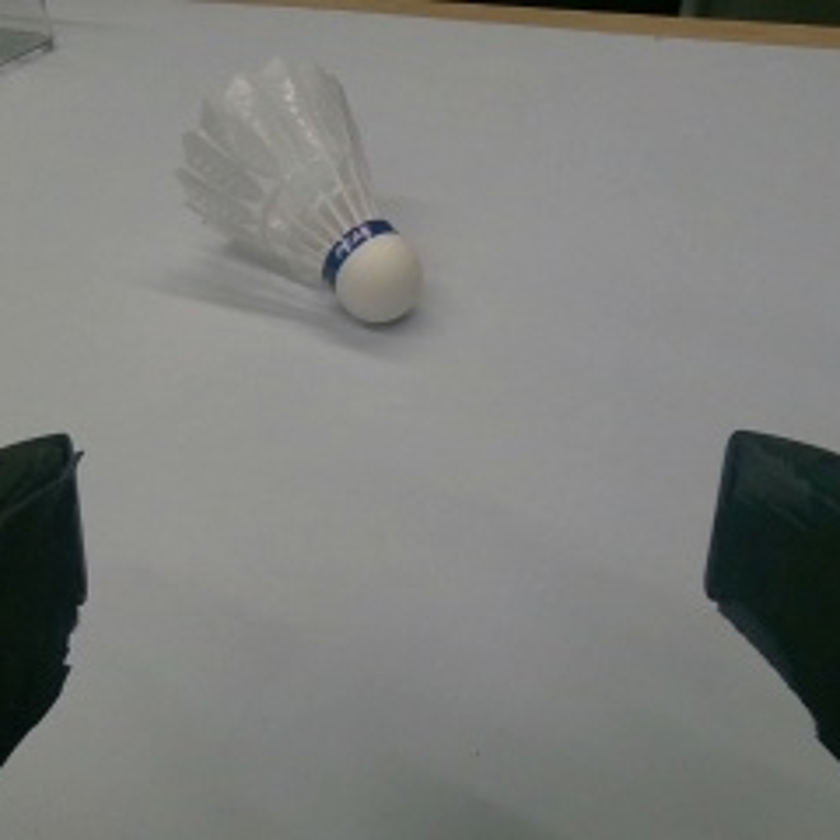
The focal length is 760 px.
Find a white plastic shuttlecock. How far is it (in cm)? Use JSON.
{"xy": [274, 176], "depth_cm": 22.2}
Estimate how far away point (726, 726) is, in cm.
13.3
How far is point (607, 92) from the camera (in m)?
0.335
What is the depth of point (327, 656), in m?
0.150
